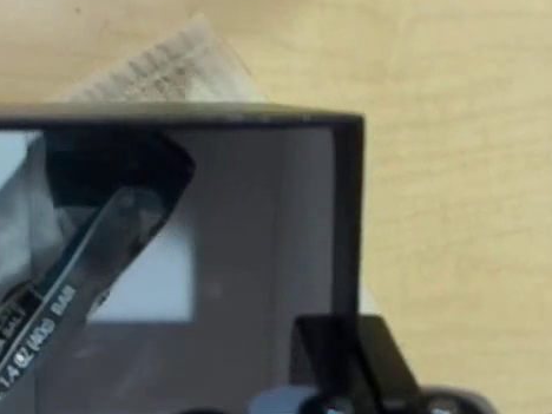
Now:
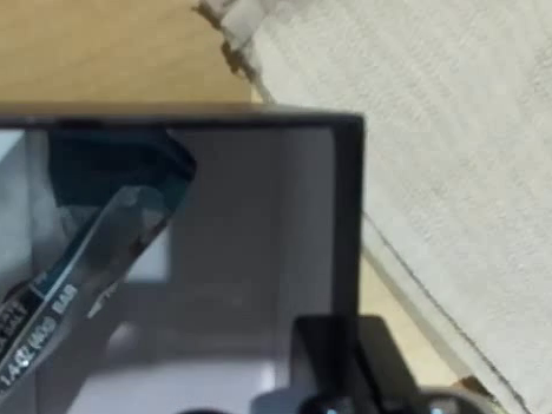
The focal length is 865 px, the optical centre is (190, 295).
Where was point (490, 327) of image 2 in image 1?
out of view
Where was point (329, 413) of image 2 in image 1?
on the gripper
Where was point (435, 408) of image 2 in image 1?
on the gripper
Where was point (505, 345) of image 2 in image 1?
out of view
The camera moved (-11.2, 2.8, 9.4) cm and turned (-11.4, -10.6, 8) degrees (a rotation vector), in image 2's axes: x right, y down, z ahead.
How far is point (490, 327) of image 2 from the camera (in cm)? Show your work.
In image 1: out of view, so can't triangulate
Estimated depth ≈ 29.0 cm
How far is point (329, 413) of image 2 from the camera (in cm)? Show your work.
In image 1: it moves with the camera, so can't triangulate
Estimated depth ≈ 12.6 cm
